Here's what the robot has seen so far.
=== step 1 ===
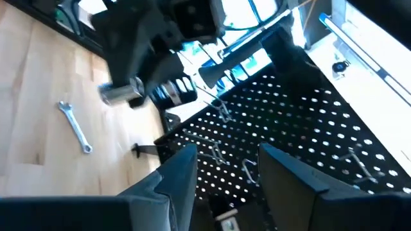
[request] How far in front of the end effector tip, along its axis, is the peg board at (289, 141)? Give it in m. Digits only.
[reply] 0.242
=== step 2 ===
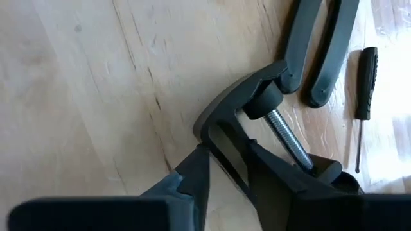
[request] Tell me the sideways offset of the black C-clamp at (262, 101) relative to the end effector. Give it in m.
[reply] 0.015 right
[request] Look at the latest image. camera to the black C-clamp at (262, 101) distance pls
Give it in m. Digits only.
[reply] 0.101
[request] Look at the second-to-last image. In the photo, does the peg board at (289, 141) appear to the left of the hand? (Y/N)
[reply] N
